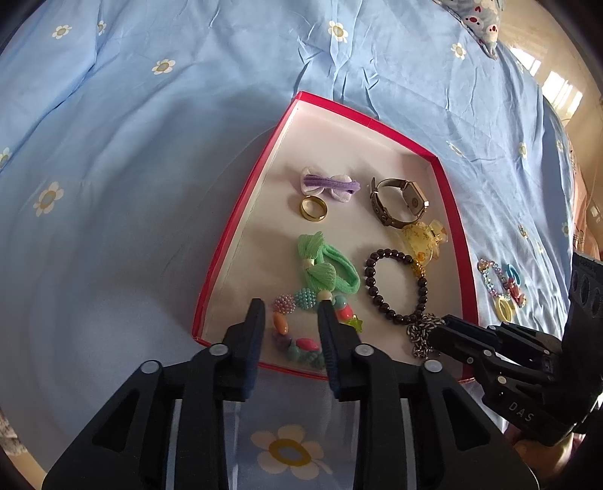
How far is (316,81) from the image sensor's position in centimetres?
32.6

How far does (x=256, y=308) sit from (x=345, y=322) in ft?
0.22

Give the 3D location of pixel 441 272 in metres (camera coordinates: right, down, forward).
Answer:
(0.145, 0.023, 0.190)

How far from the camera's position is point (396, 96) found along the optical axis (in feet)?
1.15

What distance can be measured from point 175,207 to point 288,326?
11.8 centimetres

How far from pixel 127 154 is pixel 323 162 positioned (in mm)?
207

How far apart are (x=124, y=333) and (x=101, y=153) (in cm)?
20.7

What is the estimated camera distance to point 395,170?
0.823ft

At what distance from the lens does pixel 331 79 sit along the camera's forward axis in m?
0.34

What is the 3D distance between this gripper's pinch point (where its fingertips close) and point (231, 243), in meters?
0.05

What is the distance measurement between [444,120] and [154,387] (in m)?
0.58

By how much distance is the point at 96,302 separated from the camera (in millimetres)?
110

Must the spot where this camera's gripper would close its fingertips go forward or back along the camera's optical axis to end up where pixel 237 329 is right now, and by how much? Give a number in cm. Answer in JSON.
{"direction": "back", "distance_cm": 3.8}

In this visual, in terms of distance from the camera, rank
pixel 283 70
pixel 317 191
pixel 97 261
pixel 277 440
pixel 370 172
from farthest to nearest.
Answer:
pixel 283 70 > pixel 370 172 > pixel 317 191 > pixel 97 261 > pixel 277 440

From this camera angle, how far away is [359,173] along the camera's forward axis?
8.97 inches

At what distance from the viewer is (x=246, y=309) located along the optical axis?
13.3 cm

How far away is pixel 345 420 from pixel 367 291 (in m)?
0.09

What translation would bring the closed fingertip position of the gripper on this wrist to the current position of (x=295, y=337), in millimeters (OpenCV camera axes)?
(3, 18, 0)

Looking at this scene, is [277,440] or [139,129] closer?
[277,440]

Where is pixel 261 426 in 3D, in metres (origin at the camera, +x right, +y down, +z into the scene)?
(-0.017, 0.101, 0.103)

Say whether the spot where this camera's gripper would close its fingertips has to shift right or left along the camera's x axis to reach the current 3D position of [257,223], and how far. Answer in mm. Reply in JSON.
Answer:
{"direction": "left", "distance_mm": 23}

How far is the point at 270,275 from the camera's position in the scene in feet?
0.48

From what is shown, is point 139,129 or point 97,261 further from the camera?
point 139,129

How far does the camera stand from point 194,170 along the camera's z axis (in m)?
0.18

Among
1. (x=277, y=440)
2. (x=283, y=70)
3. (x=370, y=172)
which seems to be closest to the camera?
(x=277, y=440)

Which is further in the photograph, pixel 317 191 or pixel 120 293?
pixel 317 191

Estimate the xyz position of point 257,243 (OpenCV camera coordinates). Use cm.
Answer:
(-2.3, -0.3, 15.6)
